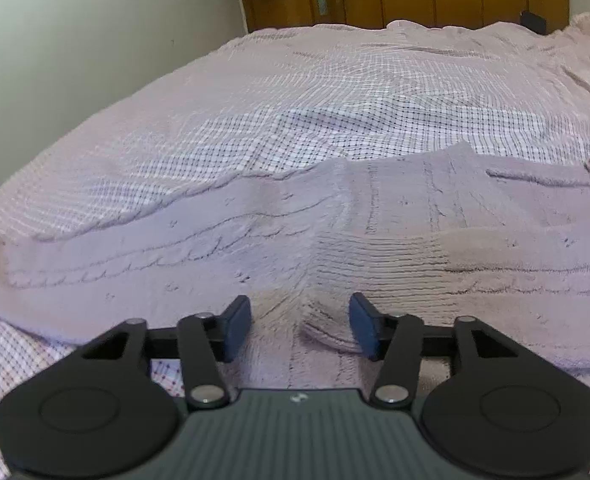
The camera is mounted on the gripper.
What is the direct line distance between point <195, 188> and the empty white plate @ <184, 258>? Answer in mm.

I can't find the empty white plate in this picture.

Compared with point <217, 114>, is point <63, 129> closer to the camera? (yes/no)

no

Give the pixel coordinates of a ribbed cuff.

<329, 316>

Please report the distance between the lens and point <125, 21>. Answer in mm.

around 1381 millimeters

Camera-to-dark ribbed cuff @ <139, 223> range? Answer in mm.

This image doesn't seem to have a dark ribbed cuff in it.

